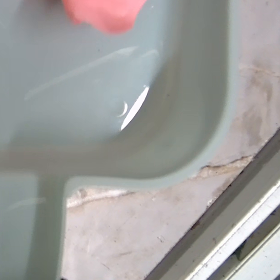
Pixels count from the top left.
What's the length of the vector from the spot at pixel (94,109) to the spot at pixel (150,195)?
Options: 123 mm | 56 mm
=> 56 mm
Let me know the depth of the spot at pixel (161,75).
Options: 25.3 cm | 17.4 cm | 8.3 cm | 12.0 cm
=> 12.0 cm
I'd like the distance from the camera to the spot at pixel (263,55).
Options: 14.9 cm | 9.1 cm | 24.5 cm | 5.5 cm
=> 14.9 cm
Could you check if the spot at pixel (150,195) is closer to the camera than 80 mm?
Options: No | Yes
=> No
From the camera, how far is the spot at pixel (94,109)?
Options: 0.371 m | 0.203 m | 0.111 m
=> 0.111 m
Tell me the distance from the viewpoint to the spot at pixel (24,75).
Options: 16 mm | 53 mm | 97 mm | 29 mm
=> 97 mm
